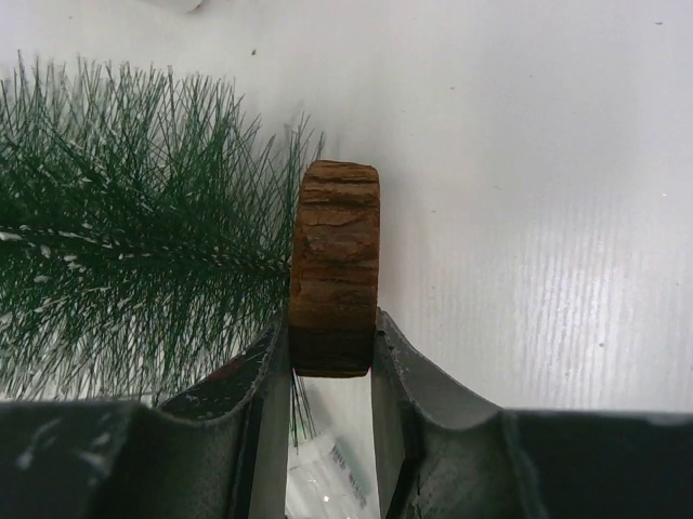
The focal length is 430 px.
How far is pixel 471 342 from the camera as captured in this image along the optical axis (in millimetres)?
193

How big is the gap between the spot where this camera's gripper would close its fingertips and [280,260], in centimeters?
3.5

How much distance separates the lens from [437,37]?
0.193 metres

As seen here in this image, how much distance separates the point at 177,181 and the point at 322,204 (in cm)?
6.7

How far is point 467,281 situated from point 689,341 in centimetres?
9.2

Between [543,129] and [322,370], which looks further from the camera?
[543,129]

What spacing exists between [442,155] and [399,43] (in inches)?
2.23

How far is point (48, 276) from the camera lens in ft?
0.505

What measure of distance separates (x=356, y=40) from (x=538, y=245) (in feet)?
0.420

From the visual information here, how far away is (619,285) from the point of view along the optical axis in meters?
0.178

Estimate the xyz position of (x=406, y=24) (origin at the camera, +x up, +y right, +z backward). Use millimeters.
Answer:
(111, 28, -196)

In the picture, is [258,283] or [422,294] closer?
[258,283]

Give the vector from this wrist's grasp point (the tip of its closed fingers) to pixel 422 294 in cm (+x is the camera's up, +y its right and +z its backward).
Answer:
(0.5, 3.9, -4.9)

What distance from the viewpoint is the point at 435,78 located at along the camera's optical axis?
0.636ft

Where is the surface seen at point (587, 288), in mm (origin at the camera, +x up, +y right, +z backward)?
(-11, 104, -181)

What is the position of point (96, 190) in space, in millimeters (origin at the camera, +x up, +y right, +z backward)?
(27, -92, -155)

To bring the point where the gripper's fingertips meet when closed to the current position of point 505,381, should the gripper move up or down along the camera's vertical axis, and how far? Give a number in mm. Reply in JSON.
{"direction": "down", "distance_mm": 33}

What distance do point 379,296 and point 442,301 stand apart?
29 millimetres

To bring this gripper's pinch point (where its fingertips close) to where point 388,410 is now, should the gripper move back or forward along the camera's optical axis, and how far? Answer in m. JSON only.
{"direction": "back", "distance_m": 0.061}

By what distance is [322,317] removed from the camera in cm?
12.1

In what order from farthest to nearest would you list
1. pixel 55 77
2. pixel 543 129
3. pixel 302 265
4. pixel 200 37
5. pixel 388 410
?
pixel 55 77
pixel 200 37
pixel 543 129
pixel 302 265
pixel 388 410

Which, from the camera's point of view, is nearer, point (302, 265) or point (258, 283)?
point (302, 265)

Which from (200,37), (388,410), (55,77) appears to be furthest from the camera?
(55,77)

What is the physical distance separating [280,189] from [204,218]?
3.6cm

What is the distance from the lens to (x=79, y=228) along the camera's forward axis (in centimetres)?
15.4

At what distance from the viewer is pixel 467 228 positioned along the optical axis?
19.2cm

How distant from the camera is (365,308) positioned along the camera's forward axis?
12.3cm
